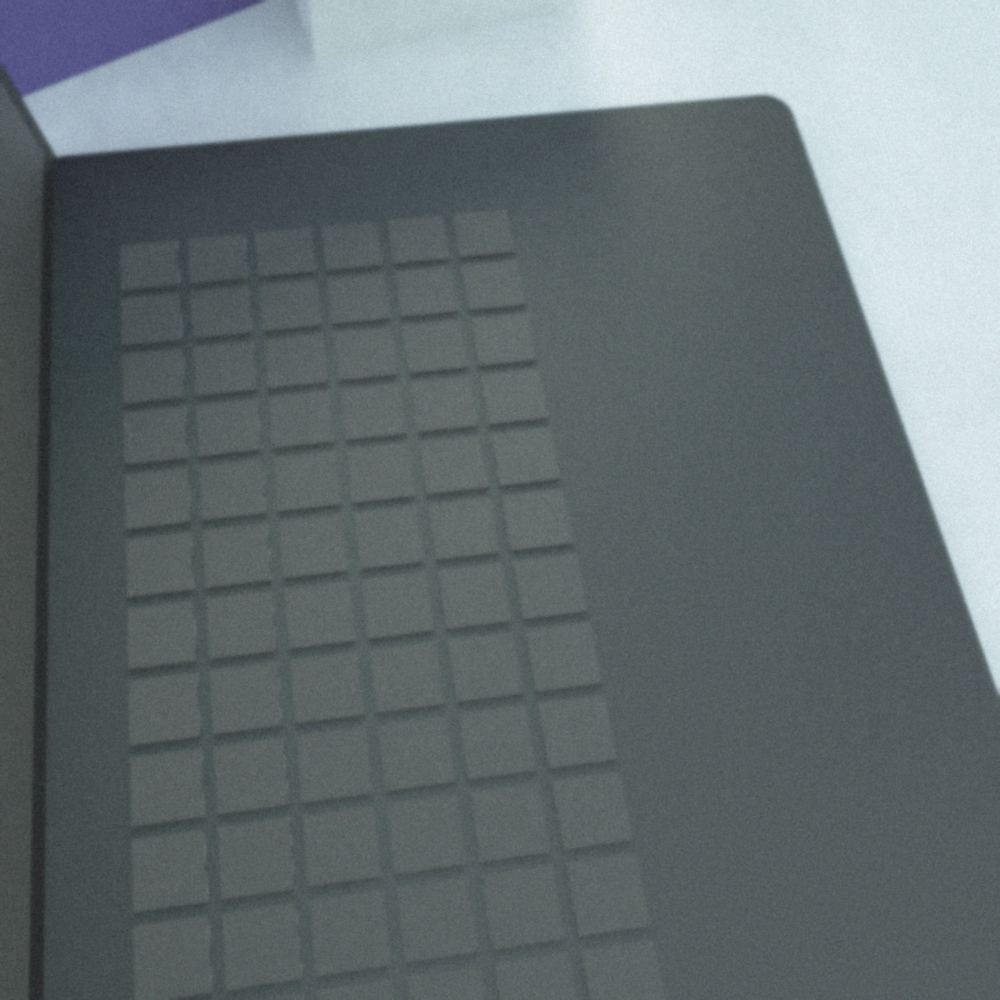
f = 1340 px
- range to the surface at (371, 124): 42 centimeters.
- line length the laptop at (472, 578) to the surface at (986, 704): 13 centimeters.
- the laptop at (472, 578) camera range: 33 centimeters.
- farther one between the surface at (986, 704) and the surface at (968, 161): The surface at (968, 161).
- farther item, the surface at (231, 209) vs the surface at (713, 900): The surface at (231, 209).
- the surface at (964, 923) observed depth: 30 centimeters.
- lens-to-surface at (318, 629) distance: 32 centimeters.
